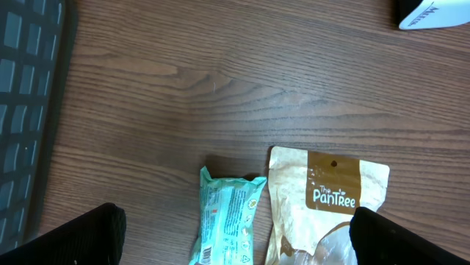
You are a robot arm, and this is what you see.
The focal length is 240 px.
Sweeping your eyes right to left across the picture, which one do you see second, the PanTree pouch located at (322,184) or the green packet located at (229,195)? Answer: The green packet.
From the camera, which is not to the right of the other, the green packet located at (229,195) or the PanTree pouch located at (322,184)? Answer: The green packet.
